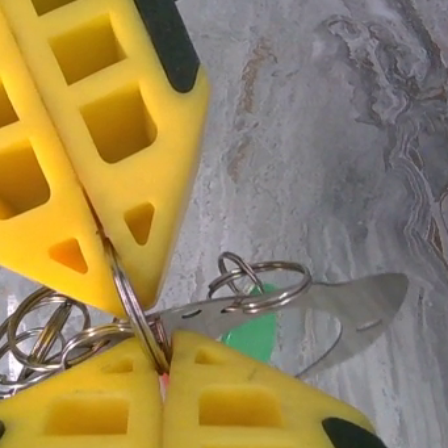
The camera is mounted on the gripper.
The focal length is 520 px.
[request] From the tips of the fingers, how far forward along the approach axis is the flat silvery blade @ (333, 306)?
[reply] 13.2 cm
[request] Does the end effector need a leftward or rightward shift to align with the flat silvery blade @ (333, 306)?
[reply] right
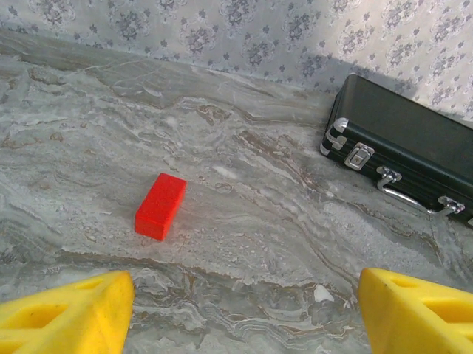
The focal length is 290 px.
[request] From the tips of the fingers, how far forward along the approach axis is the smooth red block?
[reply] 16.6 cm
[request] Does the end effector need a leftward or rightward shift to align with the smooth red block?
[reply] left
